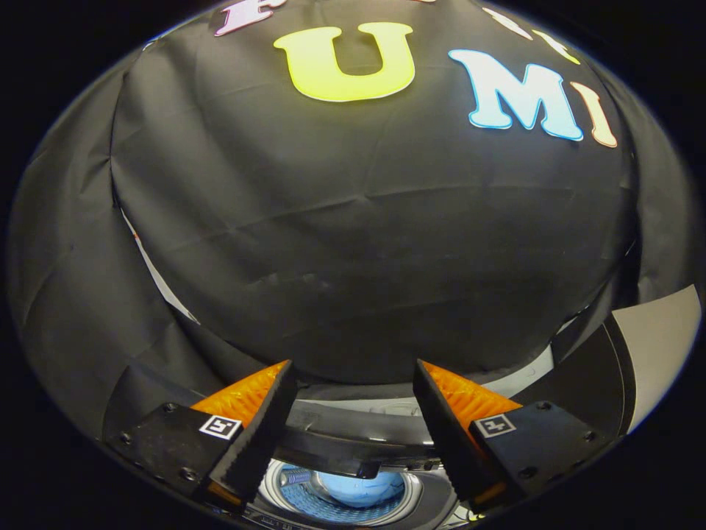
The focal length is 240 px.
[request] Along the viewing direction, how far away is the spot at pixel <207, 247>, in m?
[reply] Its depth is about 0.487 m.
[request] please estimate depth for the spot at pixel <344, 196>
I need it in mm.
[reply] It's about 511 mm away.
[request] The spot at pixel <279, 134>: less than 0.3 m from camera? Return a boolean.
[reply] false
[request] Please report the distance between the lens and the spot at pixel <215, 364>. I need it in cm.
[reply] Close to 59.5 cm.
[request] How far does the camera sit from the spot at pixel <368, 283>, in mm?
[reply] Around 592 mm.
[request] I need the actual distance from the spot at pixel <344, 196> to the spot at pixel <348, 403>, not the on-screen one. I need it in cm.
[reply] Straight line: 84.5 cm.
